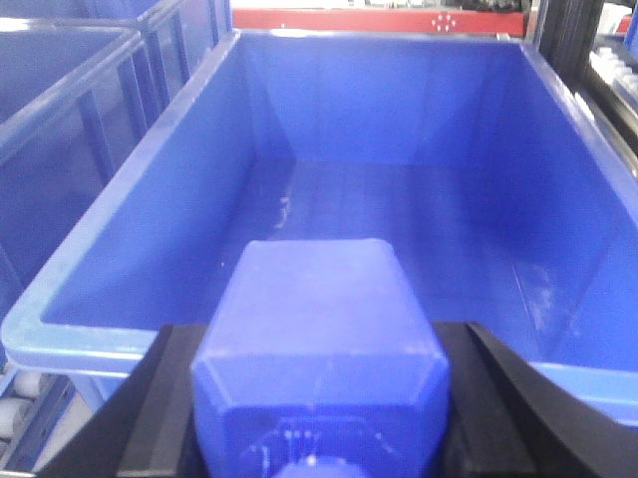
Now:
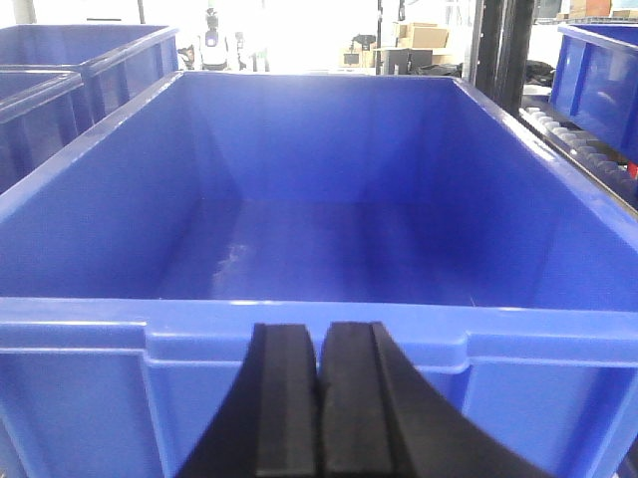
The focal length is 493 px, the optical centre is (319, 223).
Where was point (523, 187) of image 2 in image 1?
[582, 192]
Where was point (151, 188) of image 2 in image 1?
[213, 163]
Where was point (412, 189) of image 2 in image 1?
[466, 154]
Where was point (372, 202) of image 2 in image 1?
[424, 165]
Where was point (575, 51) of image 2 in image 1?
out of view
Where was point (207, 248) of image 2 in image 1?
[263, 213]
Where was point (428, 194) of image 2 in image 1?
[482, 160]
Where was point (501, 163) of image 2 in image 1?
[562, 157]
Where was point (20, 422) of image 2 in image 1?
hidden
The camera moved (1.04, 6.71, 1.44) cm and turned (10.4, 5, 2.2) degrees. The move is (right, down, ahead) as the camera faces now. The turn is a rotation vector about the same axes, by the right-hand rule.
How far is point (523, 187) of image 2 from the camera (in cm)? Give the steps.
Same point in image 1: (582, 192)
Lens distortion: small
With the camera's turn undone = (582, 192) rotated by (-10.4, -5, -2.2) degrees = (530, 272)
Parallax in y = 272 - 187 = 85 px
Pixels from centre = 272 - 223 = 49 px
Depth = (focal length × move down - pixels from centre × move ahead) / parallax = (493 × 6.71 - 49 × 1.44) / 85 = (3308.03 - 70.56) / 85 = 3237.47 / 85 = 38.1 cm
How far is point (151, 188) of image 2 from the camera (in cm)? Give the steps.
Same point in image 1: (213, 163)
Lens distortion: small
With the camera's turn undone = (213, 163) rotated by (-10.4, -5, -2.2) degrees = (167, 258)
Parallax in y = 258 - 188 = 70 px
Pixels from centre = 258 - 223 = 35 px
Depth = (focal length × move down - pixels from centre × move ahead) / parallax = (493 × 6.71 - 35 × 1.44) / 70 = (3308.03 - 50.4) / 70 = 3257.63 / 70 = 46.5 cm
